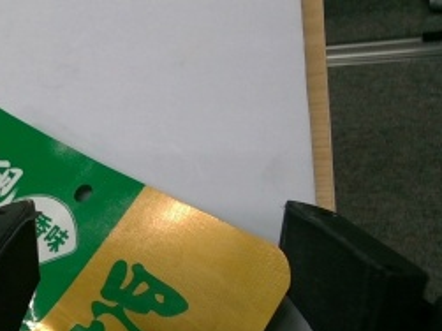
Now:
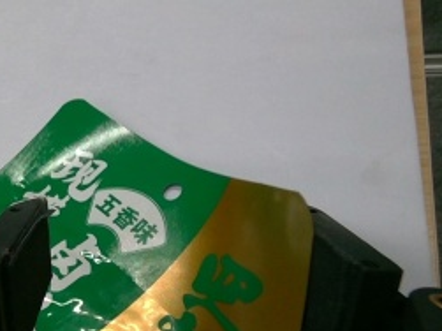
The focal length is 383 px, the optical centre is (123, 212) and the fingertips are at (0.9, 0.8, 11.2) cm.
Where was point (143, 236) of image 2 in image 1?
[55, 244]
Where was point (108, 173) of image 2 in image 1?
[24, 181]
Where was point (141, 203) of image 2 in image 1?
[54, 209]
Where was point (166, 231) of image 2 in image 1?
[76, 236]
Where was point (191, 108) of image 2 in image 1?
[109, 116]
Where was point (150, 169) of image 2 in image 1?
[62, 173]
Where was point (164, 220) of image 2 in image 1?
[75, 225]
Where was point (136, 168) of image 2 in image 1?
[50, 172]
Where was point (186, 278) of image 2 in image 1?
[95, 285]
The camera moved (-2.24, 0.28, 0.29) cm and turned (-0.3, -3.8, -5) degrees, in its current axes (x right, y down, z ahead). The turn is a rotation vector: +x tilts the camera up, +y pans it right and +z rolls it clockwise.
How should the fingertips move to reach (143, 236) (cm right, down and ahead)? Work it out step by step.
Same point in image 1: (55, 244)
Lens distortion: small
Without the rotation = (55, 244) rotated by (0.3, 3.8, 5) degrees = (79, 237)
Shift in x = 79 - 143 = -64 px
Pixels from centre = 79 - 123 = -44 px
Depth = (focal length * move right - pixels from centre * move ahead) / shift = (383 * (-2.24) - (-44) * 0.29) / (-64) = (-857.92 - (-12.76)) / (-64) = -845.16 / (-64) = 13.2 cm
Right of the camera = (x - centre x) * depth / focal length = (143 - 123) * 13.2 / 383 = 0.7 cm
Down from the camera = (y - centre y) * depth / focal length = (236 - 212) * 13.2 / 383 = 0.8 cm
Offset = (right, down, depth) - fingertips = (0.7, 0.8, 13.2) - (0.9, 0.8, 11.2) = (-0.2, 0.0, 2.0) cm
Between the fingers? no
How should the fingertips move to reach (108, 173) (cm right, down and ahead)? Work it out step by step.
Same point in image 1: (24, 181)
Lens distortion: small
Without the rotation = (24, 181) rotated by (0.3, 3.8, 5) degrees = (54, 172)
Shift in x = 54 - 108 = -54 px
Pixels from centre = 54 - 123 = -69 px
Depth = (focal length * move right - pixels from centre * move ahead) / shift = (383 * (-2.24) - (-69) * 0.29) / (-54) = (-857.92 - (-20.01)) / (-54) = -837.91 / (-54) = 15.5 cm
Right of the camera = (x - centre x) * depth / focal length = (108 - 123) * 15.5 / 383 = -0.6 cm
Down from the camera = (y - centre y) * depth / focal length = (173 - 212) * 15.5 / 383 = -1.6 cm
Offset = (right, down, depth) - fingertips = (-0.6, -1.6, 15.5) - (0.9, 0.8, 11.2) = (-1.5, -2.4, 4.3) cm
Between the fingers? no
